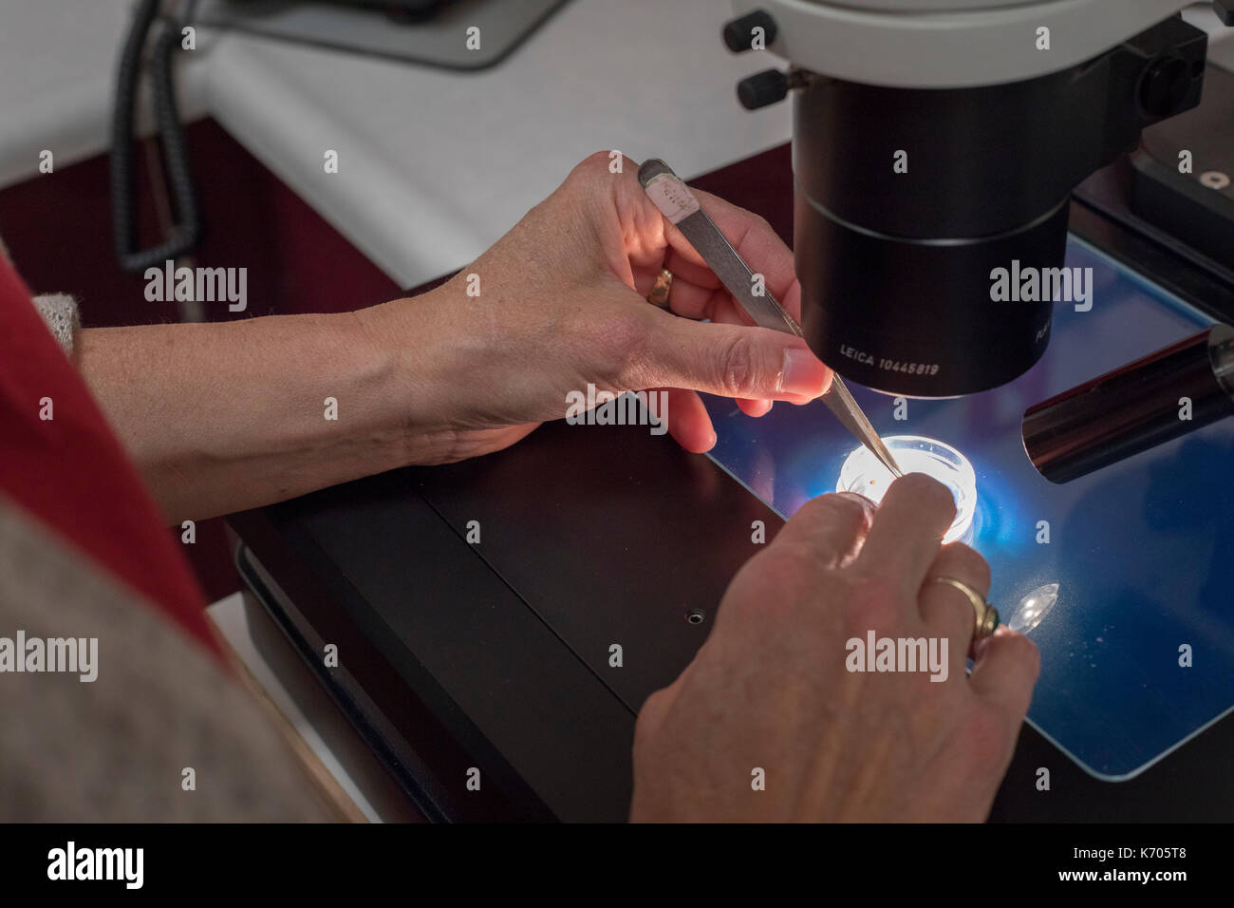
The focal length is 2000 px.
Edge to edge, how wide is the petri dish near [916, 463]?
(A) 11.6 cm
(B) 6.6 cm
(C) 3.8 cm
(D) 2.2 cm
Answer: C
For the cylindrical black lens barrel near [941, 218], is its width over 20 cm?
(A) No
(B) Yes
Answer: A
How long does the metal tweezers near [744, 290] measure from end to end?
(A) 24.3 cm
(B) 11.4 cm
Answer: B
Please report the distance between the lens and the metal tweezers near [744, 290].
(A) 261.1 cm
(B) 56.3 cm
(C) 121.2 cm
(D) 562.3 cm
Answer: B
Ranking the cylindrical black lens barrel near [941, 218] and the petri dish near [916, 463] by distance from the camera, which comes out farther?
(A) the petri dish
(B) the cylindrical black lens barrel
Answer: A
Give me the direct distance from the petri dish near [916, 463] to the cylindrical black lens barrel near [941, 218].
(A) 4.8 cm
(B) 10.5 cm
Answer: B
